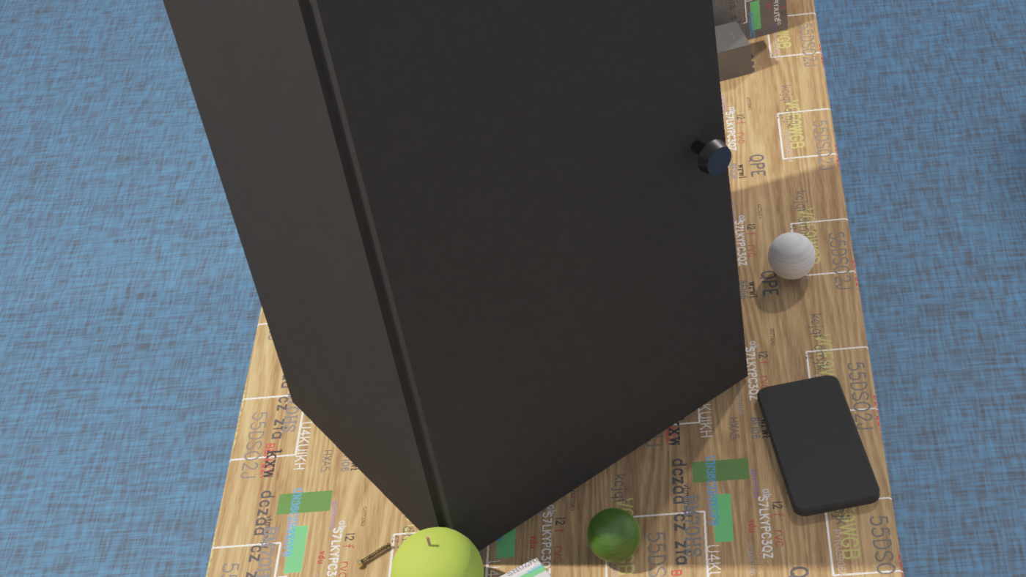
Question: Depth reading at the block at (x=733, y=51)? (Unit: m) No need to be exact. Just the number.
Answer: 1.9

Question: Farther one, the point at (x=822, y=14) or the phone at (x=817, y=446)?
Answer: point at (x=822, y=14)

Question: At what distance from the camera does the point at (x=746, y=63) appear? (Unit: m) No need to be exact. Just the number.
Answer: 1.9

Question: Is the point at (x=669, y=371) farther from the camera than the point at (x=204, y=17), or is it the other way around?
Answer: point at (x=669, y=371)

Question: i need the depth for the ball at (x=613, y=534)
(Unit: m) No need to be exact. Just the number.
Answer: 1.4

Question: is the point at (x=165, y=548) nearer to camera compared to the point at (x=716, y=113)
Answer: No.

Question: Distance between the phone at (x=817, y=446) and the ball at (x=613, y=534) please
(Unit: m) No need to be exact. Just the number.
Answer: 0.2

